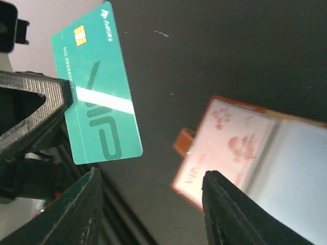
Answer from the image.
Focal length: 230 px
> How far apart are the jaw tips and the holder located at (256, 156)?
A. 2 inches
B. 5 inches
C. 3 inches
B. 5 inches
